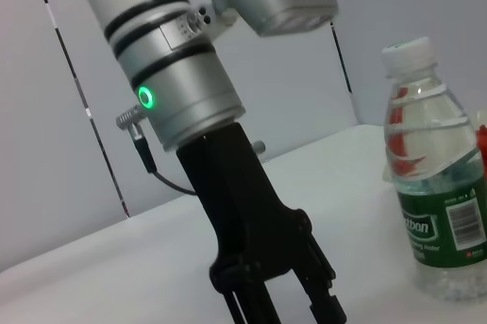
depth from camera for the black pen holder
Black pen holder not visible

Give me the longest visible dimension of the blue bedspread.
Blue bedspread not visible

